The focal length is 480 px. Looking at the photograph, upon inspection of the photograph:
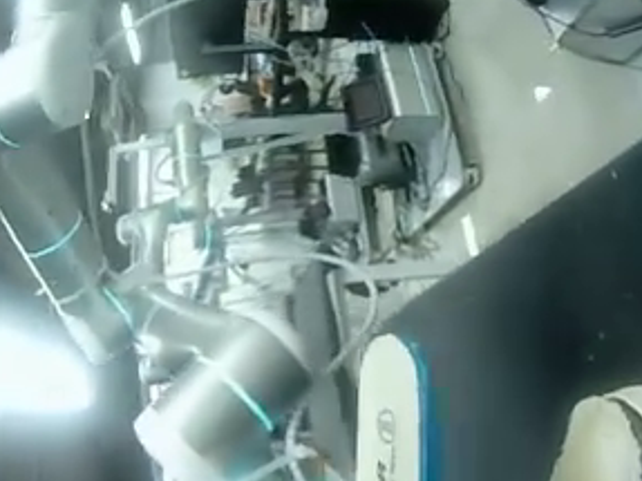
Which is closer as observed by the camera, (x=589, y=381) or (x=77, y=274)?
(x=589, y=381)

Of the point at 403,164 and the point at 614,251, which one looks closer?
the point at 614,251

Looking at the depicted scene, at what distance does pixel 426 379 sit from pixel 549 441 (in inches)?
9.73

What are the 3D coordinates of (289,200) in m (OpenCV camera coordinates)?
(-0.234, -0.310, 3.581)

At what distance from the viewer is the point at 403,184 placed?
2.33 metres

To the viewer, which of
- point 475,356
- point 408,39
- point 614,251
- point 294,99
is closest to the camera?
point 614,251

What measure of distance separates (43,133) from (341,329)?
1.04 m

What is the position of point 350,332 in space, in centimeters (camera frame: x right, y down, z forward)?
(8.5, 26.5, 134.9)

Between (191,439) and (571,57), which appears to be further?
(571,57)

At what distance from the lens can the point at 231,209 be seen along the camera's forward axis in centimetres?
354.3

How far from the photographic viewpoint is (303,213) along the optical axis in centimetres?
357.2

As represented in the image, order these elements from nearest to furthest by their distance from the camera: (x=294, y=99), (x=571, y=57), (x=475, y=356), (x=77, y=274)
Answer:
(x=475, y=356) < (x=77, y=274) < (x=571, y=57) < (x=294, y=99)

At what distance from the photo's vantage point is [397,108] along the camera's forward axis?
6.020 ft

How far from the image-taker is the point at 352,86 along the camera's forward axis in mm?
1976

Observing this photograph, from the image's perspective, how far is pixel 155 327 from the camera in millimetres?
533

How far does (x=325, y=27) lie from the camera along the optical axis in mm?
1899

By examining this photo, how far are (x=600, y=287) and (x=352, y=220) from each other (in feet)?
9.35

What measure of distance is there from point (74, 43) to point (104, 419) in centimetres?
376.4

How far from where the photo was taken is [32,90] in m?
0.40

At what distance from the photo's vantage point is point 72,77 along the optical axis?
1.455ft

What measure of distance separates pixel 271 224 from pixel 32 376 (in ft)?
6.60

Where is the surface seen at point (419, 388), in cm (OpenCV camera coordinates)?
(2.9, 4.2, 13.0)

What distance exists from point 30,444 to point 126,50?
12.202 feet
